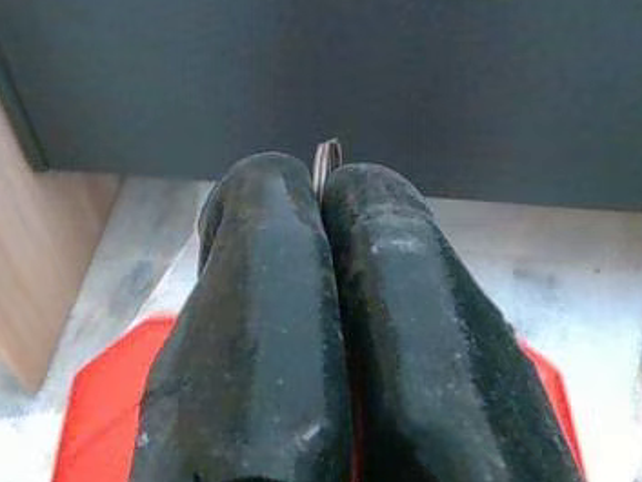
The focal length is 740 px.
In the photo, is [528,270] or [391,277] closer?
[391,277]

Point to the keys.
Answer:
[328,151]

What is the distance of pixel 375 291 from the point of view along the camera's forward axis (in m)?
0.066

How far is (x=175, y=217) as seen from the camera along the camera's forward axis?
3.426 feet

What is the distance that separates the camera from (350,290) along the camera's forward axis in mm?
69

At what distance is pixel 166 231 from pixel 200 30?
1.471ft

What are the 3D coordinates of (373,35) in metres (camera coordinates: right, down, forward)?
(0.044, -0.176, 0.616)

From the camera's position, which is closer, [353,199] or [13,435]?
[353,199]

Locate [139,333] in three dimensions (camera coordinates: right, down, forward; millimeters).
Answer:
(-104, 52, 415)

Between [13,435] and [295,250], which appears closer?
[295,250]

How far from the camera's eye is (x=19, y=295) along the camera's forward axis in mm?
801

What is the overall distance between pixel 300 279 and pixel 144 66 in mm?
648

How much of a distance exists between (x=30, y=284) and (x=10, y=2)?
0.331 metres

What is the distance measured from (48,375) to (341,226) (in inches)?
35.06

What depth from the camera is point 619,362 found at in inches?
35.01

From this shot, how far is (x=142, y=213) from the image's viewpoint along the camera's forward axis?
1050 millimetres

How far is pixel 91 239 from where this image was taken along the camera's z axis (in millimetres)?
972

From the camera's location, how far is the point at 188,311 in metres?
0.065
